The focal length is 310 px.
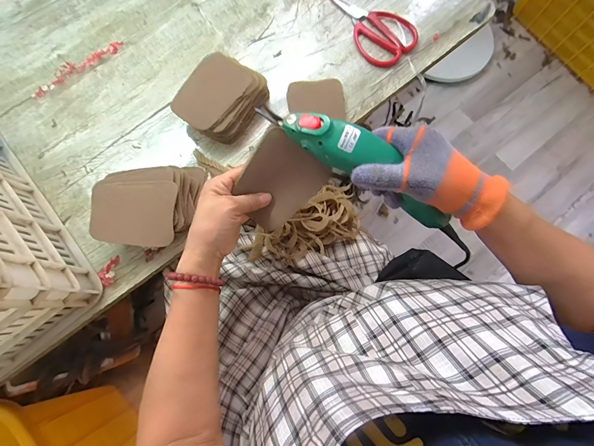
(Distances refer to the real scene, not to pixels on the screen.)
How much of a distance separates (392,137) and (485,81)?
1.139 metres

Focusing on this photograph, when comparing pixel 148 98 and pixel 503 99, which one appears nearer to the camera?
pixel 148 98

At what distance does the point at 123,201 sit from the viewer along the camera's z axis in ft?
1.289

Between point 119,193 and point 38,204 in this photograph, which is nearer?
point 119,193

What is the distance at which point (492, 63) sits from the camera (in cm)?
120.7

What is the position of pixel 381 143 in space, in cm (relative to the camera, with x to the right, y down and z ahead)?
(8.3, -8.0, 31.1)

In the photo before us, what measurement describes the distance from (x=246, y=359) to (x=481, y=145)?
3.704 ft

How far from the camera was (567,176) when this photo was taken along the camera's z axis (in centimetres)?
108.8

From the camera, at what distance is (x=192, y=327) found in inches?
12.31

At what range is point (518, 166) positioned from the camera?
1081 mm

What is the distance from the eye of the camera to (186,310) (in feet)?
1.029

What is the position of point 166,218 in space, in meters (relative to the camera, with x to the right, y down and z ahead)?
(-0.173, -0.006, 0.398)

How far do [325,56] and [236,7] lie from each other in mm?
192

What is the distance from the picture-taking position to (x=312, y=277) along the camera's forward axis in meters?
0.464

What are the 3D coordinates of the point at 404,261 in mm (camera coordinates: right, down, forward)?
(179, 64, 523)

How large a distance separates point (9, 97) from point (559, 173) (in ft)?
4.948

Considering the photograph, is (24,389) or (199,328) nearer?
(199,328)

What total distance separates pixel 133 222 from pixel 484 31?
56.18 inches

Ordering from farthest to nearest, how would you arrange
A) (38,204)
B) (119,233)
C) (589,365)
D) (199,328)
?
(38,204), (119,233), (199,328), (589,365)

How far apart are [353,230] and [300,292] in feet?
0.453

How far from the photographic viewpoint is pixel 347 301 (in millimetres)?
341

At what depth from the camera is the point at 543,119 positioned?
112.3cm

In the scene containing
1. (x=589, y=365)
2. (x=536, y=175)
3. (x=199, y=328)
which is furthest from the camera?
(x=536, y=175)
